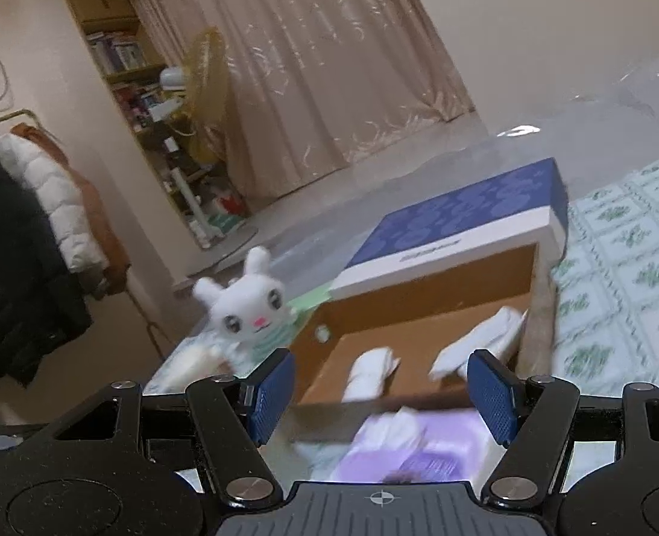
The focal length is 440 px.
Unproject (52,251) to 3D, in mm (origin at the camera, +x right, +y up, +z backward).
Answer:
(-821, 40, -1146)

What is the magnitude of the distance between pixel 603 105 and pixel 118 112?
6.674ft

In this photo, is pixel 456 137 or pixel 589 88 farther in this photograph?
pixel 456 137

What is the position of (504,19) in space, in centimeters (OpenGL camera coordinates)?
(49.8, 73.1, -110.4)

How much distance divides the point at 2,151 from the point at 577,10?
1843mm

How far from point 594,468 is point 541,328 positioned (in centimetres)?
15.7

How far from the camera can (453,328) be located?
0.539 meters

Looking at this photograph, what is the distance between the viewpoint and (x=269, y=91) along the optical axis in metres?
2.224

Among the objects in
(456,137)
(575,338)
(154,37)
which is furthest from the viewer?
(154,37)

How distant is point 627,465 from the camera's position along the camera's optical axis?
0.178ft

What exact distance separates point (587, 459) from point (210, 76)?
185.0 centimetres

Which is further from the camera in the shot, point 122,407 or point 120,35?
point 120,35

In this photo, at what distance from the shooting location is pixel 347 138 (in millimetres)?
2201

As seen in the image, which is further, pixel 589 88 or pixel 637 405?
pixel 589 88

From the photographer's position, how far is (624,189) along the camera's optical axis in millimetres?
556

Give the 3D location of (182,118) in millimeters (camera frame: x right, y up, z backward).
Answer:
(-675, 659, -1882)

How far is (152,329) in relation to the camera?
185.4 centimetres

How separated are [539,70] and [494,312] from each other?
3.262 ft

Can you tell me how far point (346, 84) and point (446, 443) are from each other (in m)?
2.053

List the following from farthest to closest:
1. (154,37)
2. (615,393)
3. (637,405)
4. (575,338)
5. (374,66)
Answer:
(154,37) → (374,66) → (575,338) → (615,393) → (637,405)

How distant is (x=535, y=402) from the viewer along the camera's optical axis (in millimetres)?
87

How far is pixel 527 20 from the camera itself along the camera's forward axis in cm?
108.3

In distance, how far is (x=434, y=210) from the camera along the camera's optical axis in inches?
30.45
